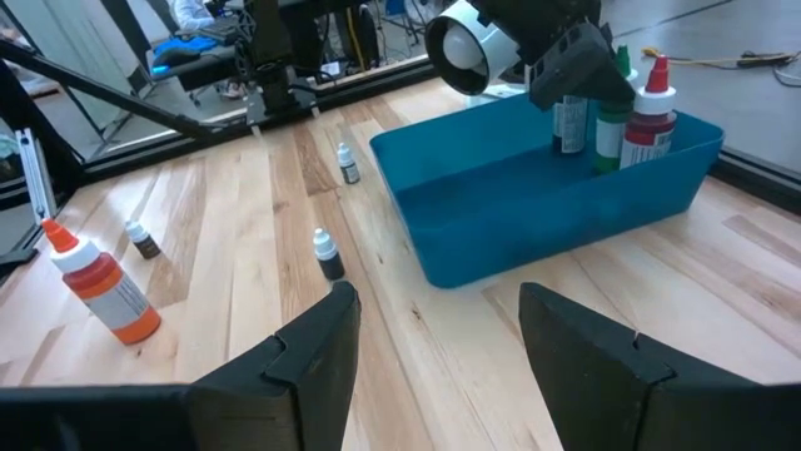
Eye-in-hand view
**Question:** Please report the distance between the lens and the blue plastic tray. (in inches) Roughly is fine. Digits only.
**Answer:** 17

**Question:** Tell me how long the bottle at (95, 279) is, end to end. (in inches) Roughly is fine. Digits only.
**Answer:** 5

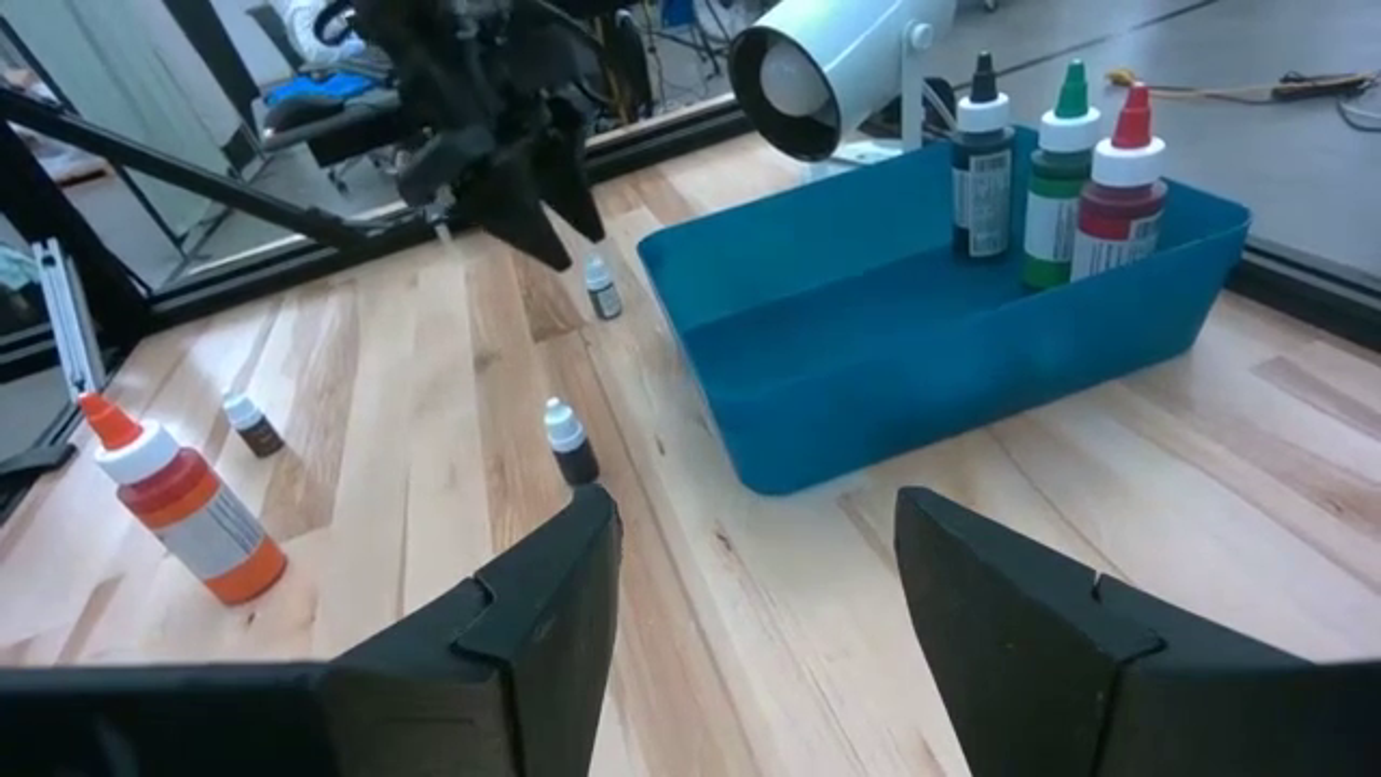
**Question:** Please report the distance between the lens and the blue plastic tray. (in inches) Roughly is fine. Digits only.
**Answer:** 18

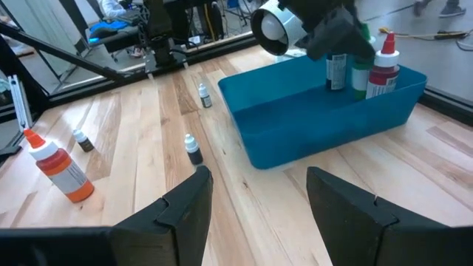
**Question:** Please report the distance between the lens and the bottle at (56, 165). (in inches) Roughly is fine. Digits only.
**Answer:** 12

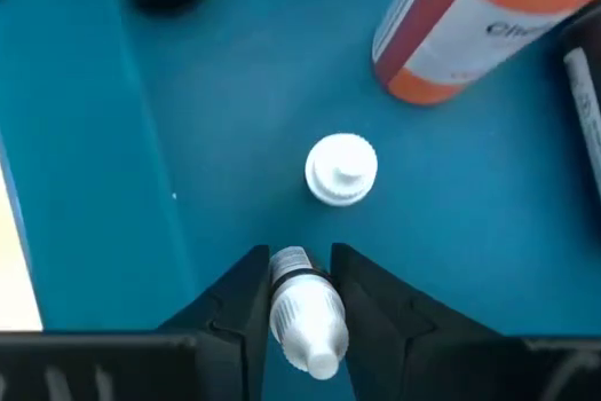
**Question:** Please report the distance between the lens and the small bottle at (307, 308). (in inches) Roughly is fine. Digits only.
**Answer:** 3

